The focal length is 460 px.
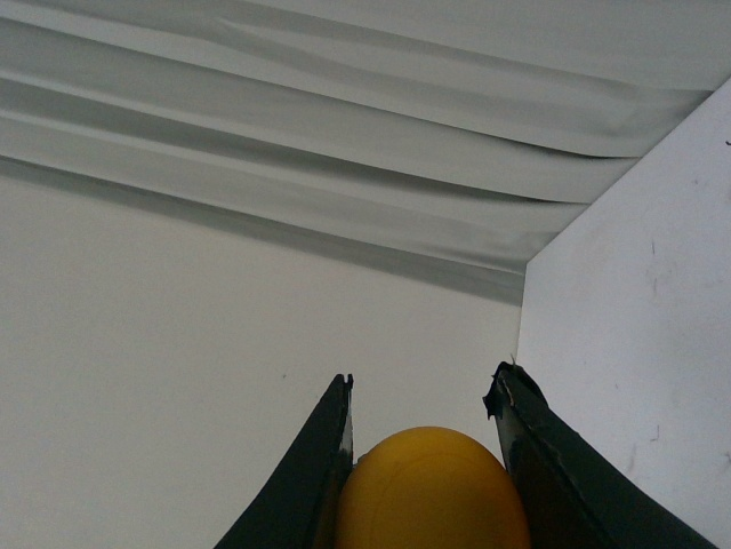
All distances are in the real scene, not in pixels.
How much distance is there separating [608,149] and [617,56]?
16.6 cm

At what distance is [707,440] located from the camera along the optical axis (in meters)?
0.396

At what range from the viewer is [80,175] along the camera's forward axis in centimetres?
92.7

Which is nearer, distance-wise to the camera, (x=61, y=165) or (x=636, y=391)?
(x=636, y=391)

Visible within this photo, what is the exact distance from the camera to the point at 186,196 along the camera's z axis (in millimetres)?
874

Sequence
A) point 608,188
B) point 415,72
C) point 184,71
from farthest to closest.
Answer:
point 608,188 → point 184,71 → point 415,72

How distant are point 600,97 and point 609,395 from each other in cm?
35.1

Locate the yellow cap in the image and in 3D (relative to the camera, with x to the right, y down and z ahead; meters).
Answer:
[431,492], at (0.011, 0.036, 0.077)

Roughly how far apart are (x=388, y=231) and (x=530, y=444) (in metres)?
0.805

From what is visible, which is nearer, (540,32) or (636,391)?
(540,32)

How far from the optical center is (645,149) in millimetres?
571

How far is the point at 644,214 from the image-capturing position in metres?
0.560

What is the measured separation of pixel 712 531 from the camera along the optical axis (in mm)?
372

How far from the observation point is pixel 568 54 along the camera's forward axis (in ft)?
1.430

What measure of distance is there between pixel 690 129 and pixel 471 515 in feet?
1.934

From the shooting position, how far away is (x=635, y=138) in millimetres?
556

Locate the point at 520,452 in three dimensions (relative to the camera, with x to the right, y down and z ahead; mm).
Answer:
(27, 31, 81)

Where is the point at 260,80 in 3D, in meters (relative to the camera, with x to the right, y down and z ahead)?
(-0.124, -0.234, 0.532)
